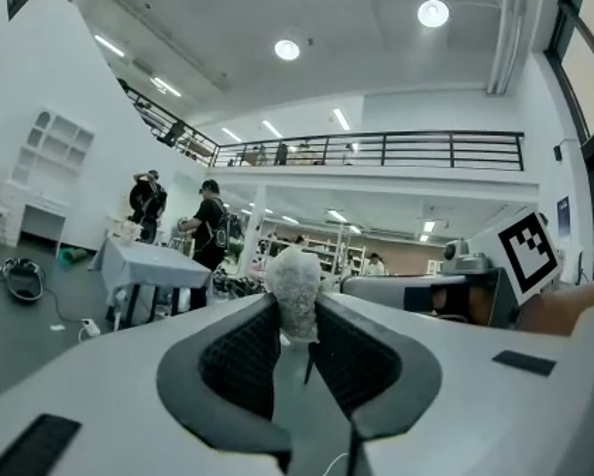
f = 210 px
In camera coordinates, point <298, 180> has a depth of 5.59 m.
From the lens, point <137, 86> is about 7.32 m away.
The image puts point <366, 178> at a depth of 4.65 m.
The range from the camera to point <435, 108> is 4.38 m.
